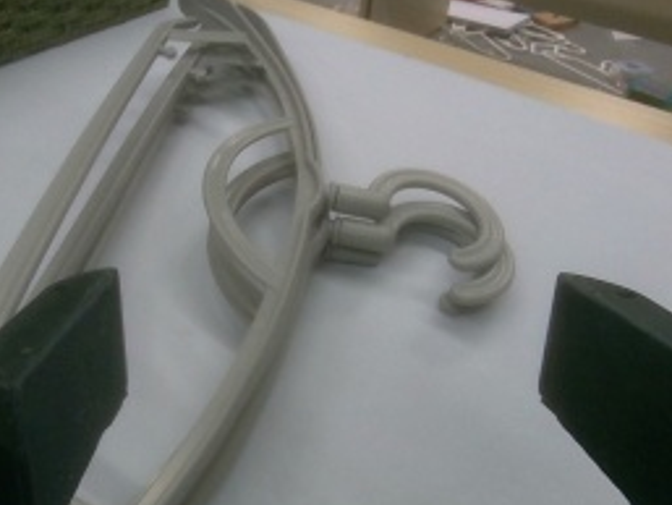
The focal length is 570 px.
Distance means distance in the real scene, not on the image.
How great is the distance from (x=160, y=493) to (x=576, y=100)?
1.374ft

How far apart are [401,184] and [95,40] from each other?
0.955 ft

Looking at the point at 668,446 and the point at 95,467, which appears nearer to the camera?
the point at 668,446

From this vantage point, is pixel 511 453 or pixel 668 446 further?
pixel 511 453

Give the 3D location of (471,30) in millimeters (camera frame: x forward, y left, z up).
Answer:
(2248, -514, 852)

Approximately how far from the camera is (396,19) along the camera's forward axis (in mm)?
1949

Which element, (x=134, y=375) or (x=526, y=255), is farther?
(x=526, y=255)

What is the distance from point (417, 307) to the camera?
0.252 metres

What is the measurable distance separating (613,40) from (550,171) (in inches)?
87.04

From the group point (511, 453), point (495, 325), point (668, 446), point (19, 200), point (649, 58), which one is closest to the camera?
point (668, 446)

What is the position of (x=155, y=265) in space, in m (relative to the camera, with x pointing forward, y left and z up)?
(0.254, 0.083, -0.006)

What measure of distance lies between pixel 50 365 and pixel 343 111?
327mm

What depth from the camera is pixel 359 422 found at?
207 mm

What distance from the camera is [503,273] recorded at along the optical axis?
0.838ft

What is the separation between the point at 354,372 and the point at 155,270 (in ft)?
0.332

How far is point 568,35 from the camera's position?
88.58 inches

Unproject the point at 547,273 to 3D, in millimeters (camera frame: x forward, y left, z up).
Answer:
(277, -98, -10)

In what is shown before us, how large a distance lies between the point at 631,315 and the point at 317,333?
158mm

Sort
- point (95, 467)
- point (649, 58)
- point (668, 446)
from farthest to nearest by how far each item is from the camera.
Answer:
1. point (649, 58)
2. point (95, 467)
3. point (668, 446)

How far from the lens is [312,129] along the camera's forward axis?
30.4 centimetres

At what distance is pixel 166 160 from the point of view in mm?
315

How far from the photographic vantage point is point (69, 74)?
0.382 meters

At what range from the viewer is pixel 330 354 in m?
0.228
